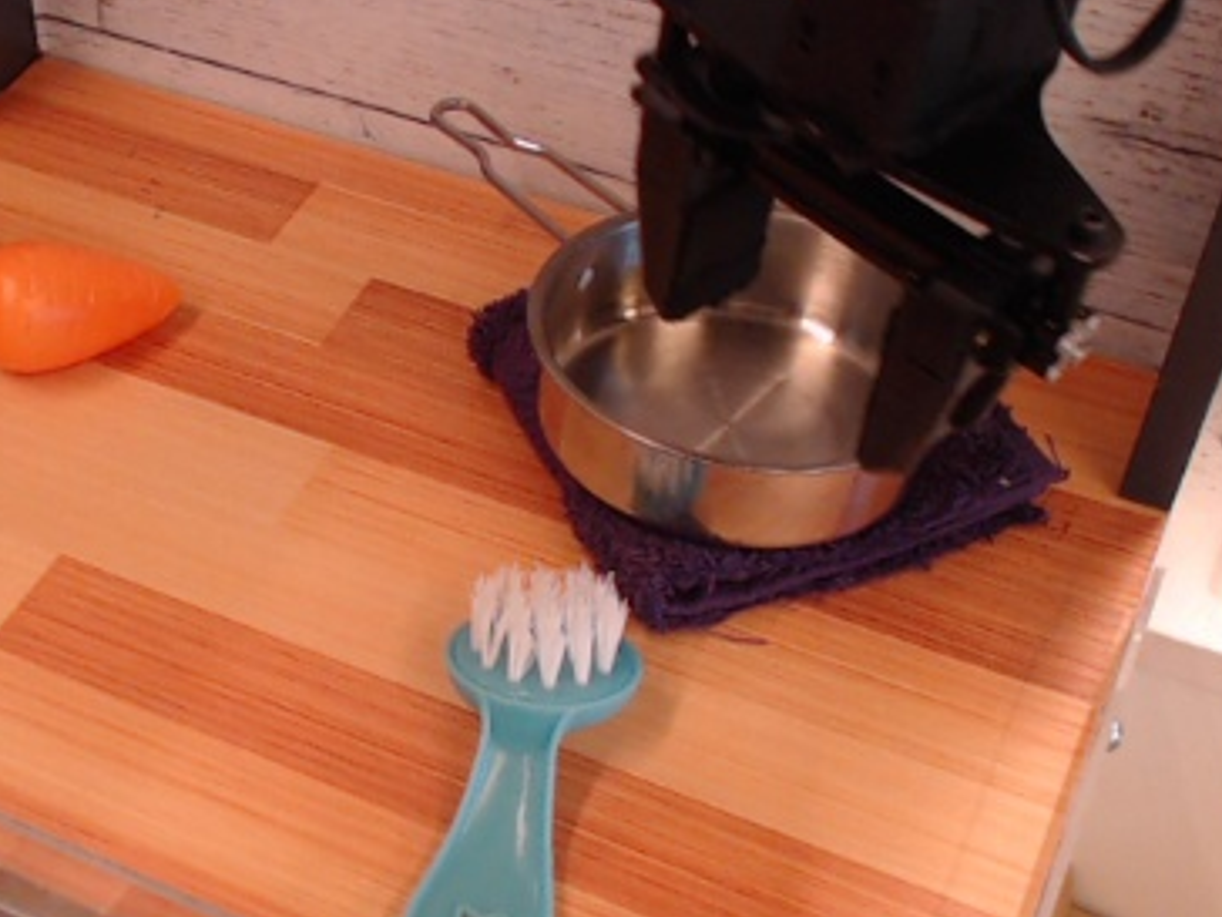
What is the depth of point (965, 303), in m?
0.345
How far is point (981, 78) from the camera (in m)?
0.350
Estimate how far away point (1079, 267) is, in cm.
33.7
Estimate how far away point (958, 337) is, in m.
0.348
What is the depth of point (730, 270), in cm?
41.9
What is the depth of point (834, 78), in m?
0.347
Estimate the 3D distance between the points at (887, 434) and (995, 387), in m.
0.023
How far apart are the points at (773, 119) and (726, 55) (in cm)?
1.9
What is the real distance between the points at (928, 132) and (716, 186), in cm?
5.4
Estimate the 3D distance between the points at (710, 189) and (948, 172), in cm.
6.0
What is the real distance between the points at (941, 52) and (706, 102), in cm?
5.7
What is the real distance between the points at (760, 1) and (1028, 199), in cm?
6.7
